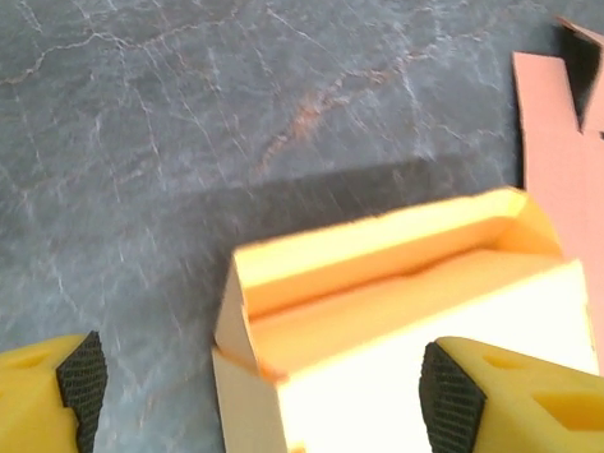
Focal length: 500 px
lateral offset of the box @ 404,338 from the gripper fingers?
Answer: Right 4.3 cm.
Please estimate how far the box @ 404,338 lies ahead of the gripper tips along its pointing axis.
Answer: 4.7 cm.
